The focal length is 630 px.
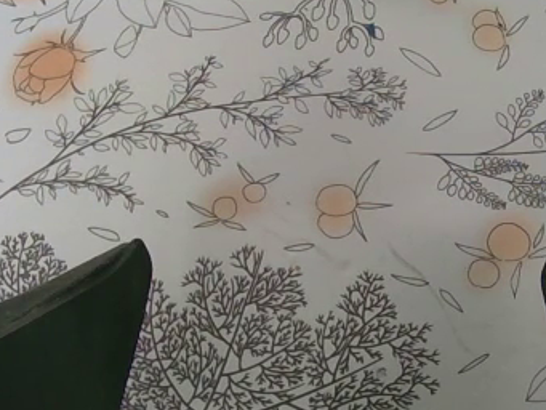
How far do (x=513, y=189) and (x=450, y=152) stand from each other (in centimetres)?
2.0

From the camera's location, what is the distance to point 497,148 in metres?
0.170

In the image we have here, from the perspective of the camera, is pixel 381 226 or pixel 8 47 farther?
pixel 8 47

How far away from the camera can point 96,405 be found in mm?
127

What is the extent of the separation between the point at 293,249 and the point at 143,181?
4.6 centimetres

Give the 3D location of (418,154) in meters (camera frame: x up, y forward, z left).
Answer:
(0.014, 0.172, -0.041)

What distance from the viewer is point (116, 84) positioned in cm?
18.7

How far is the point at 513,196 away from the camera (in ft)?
0.548

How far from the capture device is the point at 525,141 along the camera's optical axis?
0.556 ft

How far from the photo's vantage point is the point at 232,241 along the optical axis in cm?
17.3

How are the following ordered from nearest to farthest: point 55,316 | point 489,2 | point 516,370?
point 55,316
point 516,370
point 489,2

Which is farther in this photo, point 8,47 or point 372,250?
point 8,47

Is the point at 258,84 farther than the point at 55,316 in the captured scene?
Yes

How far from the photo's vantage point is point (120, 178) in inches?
7.11

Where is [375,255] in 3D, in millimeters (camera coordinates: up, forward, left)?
(-13, 168, -28)

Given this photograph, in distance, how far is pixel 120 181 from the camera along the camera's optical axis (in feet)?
0.592

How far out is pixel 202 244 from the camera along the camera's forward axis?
0.571 ft

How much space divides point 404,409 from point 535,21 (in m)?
0.116

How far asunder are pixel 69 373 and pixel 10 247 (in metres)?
0.077

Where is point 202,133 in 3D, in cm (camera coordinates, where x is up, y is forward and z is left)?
(2.0, 18.1, 1.9)

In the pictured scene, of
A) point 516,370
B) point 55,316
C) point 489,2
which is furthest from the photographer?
point 489,2

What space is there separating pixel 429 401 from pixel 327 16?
0.366 feet

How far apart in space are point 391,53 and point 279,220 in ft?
0.192
